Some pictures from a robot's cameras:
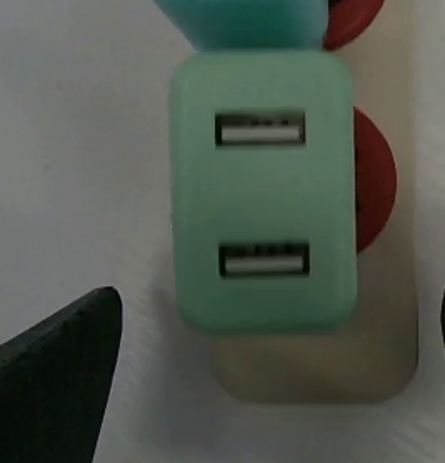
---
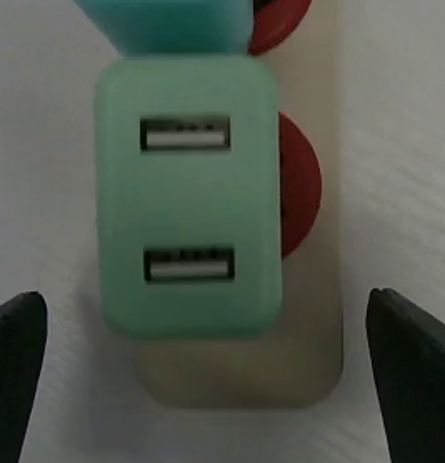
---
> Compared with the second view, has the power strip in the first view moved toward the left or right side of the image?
Right.
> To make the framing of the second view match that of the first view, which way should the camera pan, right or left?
Left.
